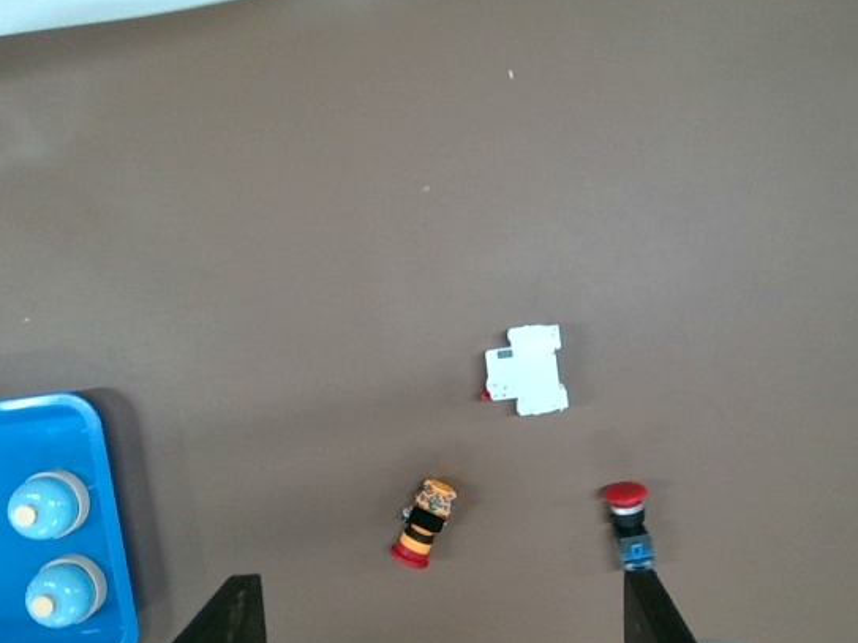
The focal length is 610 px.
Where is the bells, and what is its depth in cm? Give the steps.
Location: (48, 506)
Edges: (48, 471), (48, 539)
Apparent size = 539 - 471 = 68 px
Physical size ≈ 6.2 cm
Depth = focal length · physical size / apparent size = 610 · 6.2 / 68 = 55.6 cm
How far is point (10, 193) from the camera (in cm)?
57.6
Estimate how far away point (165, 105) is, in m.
0.565
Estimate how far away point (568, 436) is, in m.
0.571
